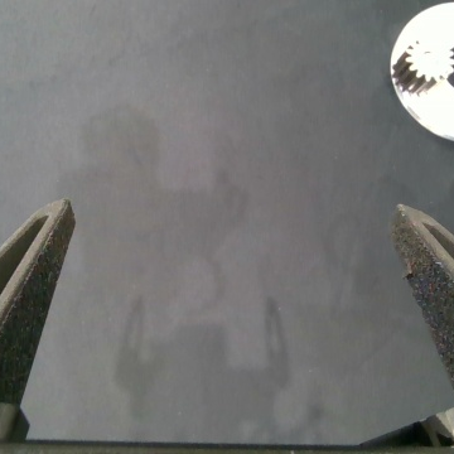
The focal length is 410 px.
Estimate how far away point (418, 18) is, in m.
0.352
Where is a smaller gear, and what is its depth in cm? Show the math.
Location: (423, 67)
Endpoints: (410, 45), (434, 84)
Span in pixels = √((434 − 410)² + (84 − 45)²) = 46 px
True span ≈ 3.8 cm
Distance = focal length × true span ÷ span in pixels = 410 × 3.8 ÷ 46 = 33.9 cm
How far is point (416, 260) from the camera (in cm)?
11.0
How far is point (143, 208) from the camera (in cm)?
32.2
